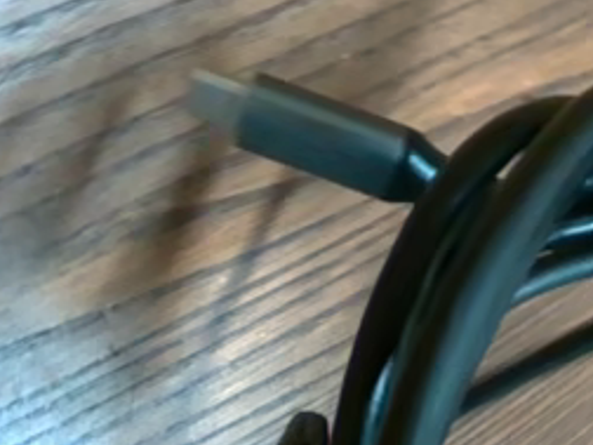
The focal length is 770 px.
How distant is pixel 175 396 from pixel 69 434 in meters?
0.020

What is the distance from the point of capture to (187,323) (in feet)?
0.475

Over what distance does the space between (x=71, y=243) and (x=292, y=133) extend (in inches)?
1.60

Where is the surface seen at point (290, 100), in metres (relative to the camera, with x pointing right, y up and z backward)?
(-0.001, 0.019, -0.120)

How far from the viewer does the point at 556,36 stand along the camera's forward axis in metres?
0.175

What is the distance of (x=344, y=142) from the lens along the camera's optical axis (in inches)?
4.66

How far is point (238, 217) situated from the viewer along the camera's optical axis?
0.470ft

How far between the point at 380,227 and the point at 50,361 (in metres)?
0.070

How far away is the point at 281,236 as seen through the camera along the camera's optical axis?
5.91 inches

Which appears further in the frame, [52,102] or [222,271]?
[222,271]

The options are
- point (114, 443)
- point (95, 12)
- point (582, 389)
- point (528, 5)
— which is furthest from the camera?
point (582, 389)

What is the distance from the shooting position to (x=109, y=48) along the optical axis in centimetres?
12.1

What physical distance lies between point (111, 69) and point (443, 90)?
0.236 feet

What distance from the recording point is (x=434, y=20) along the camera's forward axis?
0.503ft

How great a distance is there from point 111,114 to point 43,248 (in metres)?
0.024

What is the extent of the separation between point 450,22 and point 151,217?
73 mm

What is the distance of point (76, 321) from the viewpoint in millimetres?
133

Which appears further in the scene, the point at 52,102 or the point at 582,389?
the point at 582,389

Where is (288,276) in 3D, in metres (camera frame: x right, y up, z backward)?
(-0.001, -0.011, -0.154)

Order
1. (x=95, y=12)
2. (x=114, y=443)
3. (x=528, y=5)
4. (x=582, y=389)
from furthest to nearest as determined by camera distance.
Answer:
(x=582, y=389) > (x=528, y=5) > (x=114, y=443) > (x=95, y=12)

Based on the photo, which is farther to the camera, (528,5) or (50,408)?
(528,5)

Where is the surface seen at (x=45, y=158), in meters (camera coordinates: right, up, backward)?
(-0.038, 0.010, -0.121)

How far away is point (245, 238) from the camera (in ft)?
0.478
